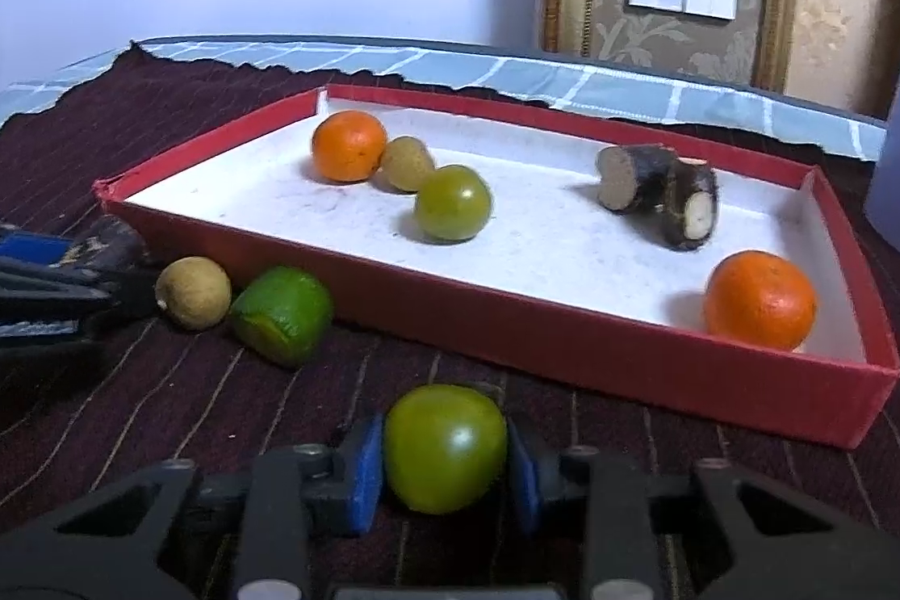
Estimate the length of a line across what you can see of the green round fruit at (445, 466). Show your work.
Real size ≈ 3.0 cm
Edge pixels: (445, 383), (445, 514)
Apparent size = 514 - 383 = 131 px
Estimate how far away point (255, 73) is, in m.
0.562
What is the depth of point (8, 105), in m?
0.563
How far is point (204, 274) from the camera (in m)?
0.211
